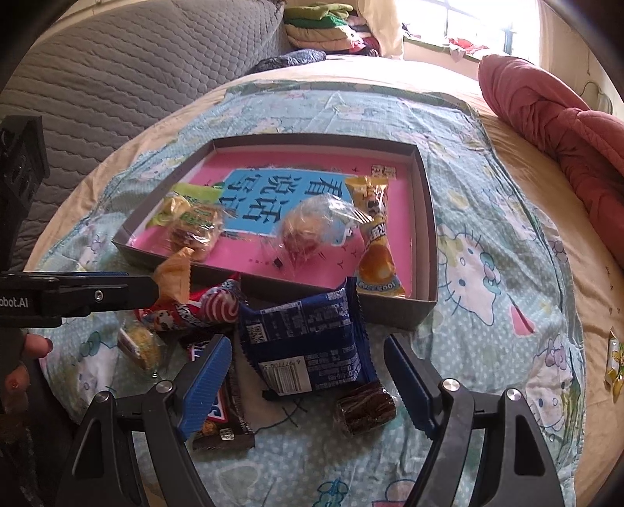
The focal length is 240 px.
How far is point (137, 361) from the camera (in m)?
0.123
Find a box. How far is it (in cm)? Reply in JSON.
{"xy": [424, 218], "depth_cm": 18.5}
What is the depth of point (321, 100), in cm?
44.3
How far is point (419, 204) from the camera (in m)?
0.207
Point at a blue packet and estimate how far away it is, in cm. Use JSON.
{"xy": [307, 343], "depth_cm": 12.0}
